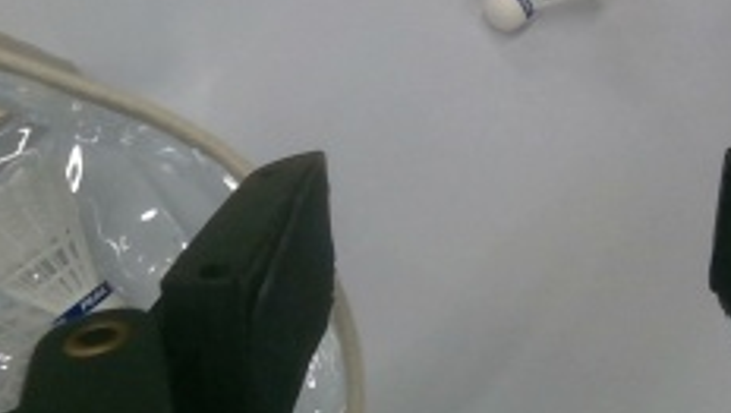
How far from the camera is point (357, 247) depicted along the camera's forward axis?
358mm

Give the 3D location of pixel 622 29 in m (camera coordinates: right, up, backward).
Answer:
(0.165, 0.113, -0.415)

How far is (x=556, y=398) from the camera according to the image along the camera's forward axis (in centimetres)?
35.5

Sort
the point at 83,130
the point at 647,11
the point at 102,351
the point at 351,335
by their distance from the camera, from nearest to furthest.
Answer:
the point at 102,351 → the point at 351,335 → the point at 83,130 → the point at 647,11

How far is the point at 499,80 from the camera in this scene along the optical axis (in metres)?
0.394

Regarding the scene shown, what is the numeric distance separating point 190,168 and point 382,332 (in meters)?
0.126

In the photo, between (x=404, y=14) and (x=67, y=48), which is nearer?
(x=67, y=48)

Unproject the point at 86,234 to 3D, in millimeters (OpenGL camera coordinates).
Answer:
(-128, -12, -340)

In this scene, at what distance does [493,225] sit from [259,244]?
1.003ft

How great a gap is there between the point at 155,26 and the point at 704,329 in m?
0.346

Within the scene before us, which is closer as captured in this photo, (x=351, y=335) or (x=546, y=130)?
(x=351, y=335)

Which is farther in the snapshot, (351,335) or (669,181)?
(669,181)

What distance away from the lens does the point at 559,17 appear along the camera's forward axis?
1.346 ft

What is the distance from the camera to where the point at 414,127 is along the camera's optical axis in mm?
378

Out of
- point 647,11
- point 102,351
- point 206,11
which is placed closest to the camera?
point 102,351

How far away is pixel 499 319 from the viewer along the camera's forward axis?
0.360m

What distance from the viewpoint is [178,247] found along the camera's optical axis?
13.55 inches

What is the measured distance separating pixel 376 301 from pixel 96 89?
0.749ft

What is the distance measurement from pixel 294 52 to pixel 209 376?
12.69 inches

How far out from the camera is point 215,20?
375 mm

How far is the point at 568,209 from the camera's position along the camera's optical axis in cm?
38.1

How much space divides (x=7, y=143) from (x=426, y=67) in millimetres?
212

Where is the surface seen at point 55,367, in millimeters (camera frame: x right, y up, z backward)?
(-28, -15, -69)
